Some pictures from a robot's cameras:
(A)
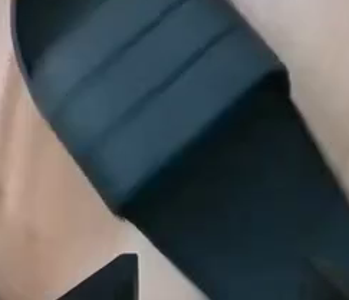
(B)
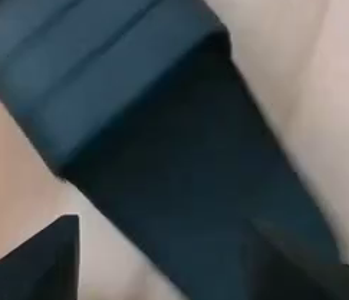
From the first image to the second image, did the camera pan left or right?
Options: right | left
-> right
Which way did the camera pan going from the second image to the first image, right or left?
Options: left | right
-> left
